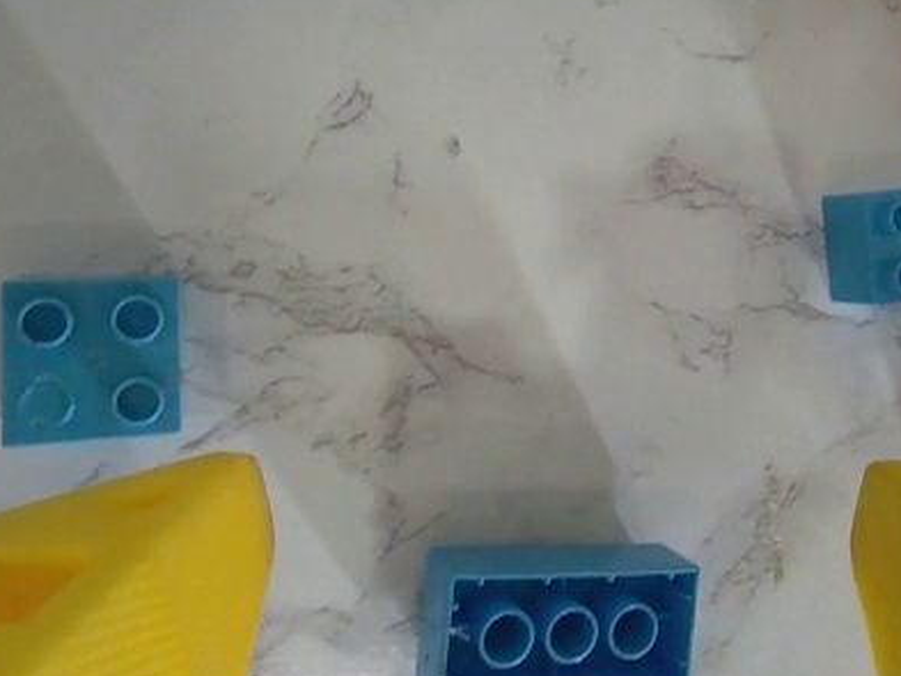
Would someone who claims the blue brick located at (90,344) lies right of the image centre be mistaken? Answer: Yes
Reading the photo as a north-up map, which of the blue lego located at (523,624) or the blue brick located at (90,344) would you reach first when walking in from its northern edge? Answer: The blue brick
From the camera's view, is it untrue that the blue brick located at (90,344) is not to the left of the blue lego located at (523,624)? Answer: Yes
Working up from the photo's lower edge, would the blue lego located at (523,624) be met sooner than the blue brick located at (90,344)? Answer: Yes
